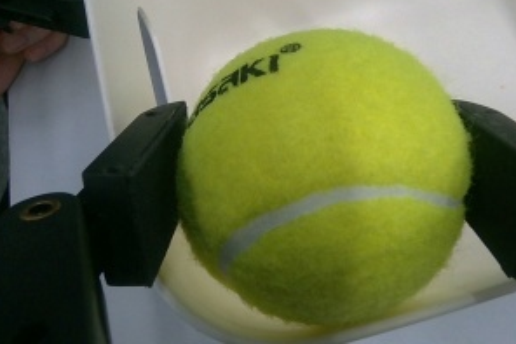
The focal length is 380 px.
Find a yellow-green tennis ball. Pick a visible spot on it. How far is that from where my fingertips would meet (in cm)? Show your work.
Where the fingertips would meet: pixel (318, 156), depth ≈ 11.2 cm
Yellow-green tennis ball: pixel (326, 165), depth ≈ 6.9 cm
Forward = object depth - fingertip depth = 6.9 - 11.2 = -4.3 cm
Right of the fingertips ≈ -0.2 cm
Down from the fingertips ≈ -0.1 cm
Straight-line distance = √(forward² + right² + down²) = √((-4.3)² + (-0.2)² + (-0.1)²) = 4.3 cm
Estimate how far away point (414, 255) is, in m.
0.073
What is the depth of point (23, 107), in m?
0.263
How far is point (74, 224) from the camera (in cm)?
6.4
